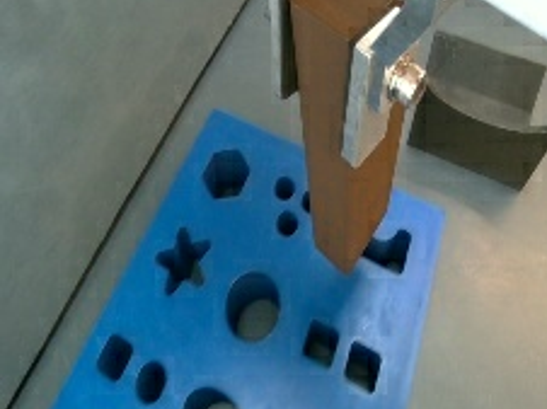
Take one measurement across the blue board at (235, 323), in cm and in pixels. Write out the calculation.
Physical size ≈ 22.9 cm
Opposite edges: (125, 275), (408, 400)
Size in pixels = √((408 − 125)² + (400 − 275)²) = 309 px
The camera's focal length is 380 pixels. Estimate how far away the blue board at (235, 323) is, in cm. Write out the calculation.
Depth = focal length × physical size ÷ size in pixels = 380 × 22.9 ÷ 309 = 28.2 cm
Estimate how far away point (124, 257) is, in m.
0.366
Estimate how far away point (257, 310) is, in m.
0.340
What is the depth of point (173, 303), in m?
0.296
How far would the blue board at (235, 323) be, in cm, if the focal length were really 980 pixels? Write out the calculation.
Depth = focal length × physical size ÷ size in pixels = 980 × 22.9 ÷ 309 = 72.6 cm
